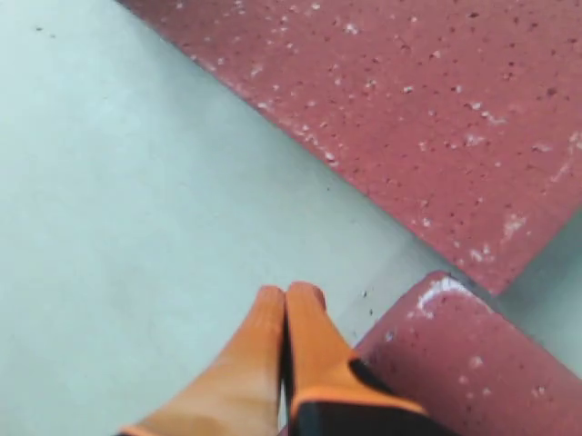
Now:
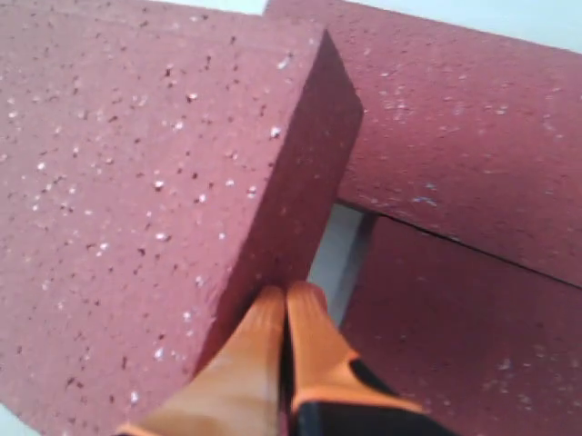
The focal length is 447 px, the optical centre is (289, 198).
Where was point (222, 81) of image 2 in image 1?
out of view
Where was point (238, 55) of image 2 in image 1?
out of view
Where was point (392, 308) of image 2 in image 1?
out of view
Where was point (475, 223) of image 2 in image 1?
out of view
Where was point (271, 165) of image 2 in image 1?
out of view
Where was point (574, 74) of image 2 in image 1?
out of view
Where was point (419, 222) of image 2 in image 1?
out of view
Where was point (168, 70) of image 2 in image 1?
out of view
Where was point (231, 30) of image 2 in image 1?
out of view
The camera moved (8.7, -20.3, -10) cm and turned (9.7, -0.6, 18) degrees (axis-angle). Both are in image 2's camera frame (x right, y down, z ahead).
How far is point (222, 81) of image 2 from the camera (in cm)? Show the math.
In image 1: out of view, so can't triangulate
Estimated depth ≈ 11.4 cm
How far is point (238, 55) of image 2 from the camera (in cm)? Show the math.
In image 1: out of view, so can't triangulate
Estimated depth ≈ 11.4 cm
